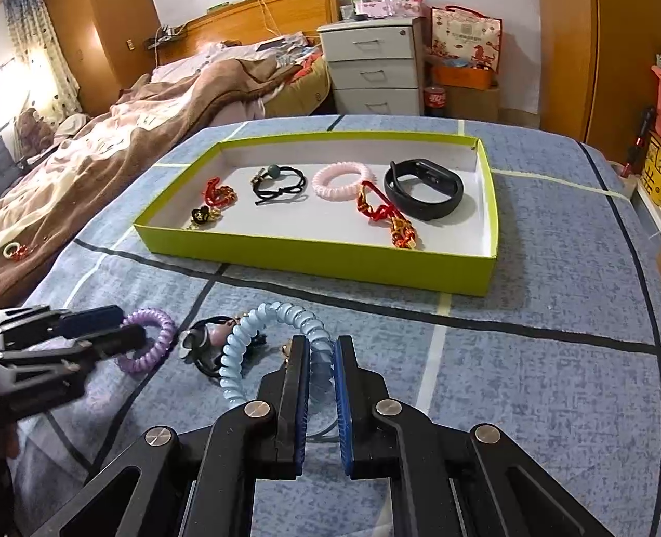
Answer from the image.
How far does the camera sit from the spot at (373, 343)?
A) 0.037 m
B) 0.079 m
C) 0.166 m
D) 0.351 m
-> C) 0.166 m
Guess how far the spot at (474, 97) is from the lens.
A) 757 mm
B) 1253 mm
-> B) 1253 mm
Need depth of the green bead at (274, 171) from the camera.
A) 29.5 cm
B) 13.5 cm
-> A) 29.5 cm
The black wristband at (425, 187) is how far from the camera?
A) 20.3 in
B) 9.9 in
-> B) 9.9 in
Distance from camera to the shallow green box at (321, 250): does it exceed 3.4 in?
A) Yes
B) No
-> A) Yes
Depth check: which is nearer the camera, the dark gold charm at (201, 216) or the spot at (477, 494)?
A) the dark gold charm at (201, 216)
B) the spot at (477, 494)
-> B) the spot at (477, 494)
